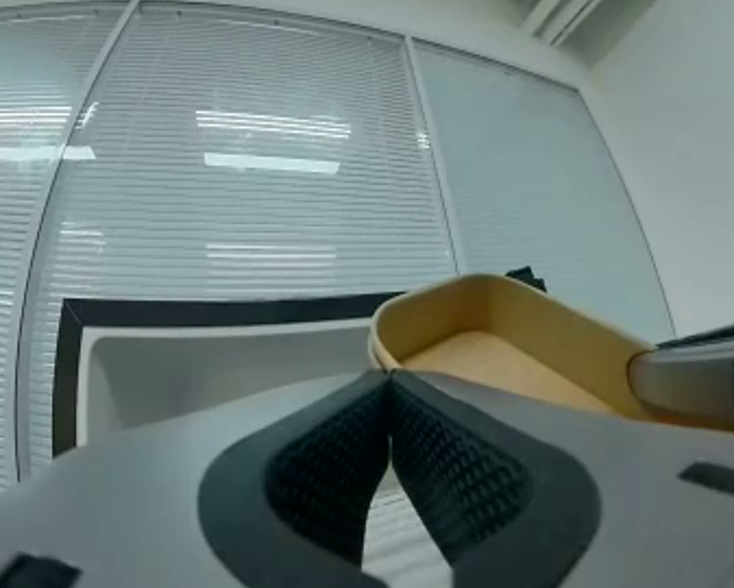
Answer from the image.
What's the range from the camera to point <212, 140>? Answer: 784 millimetres
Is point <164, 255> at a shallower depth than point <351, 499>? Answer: no
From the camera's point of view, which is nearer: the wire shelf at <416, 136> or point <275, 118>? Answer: not in frame
